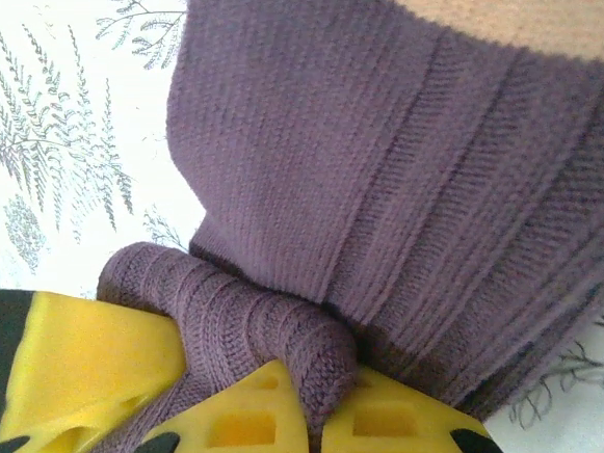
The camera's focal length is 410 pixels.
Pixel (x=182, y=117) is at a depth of 9.1 cm.
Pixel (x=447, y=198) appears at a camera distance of 6.8 cm.
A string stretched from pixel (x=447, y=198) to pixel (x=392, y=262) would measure 1.6 cm.
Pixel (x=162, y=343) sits 10.3 cm from the camera.
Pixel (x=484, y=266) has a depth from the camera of 6.8 cm.
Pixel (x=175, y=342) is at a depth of 10.4 cm.
